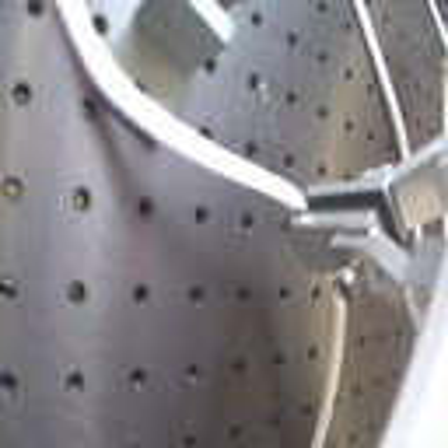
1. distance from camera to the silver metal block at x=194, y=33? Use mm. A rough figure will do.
127 mm or so.
